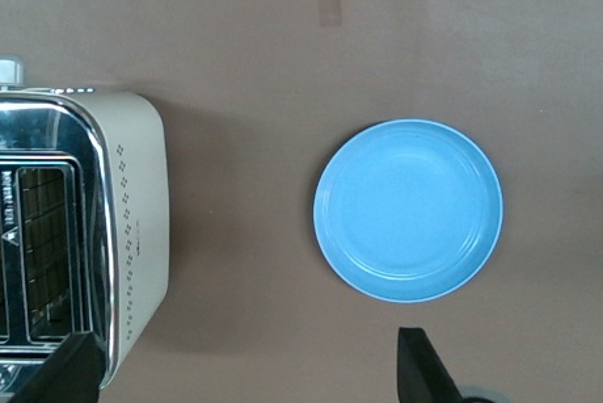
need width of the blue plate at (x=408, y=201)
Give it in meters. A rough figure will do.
0.20 meters

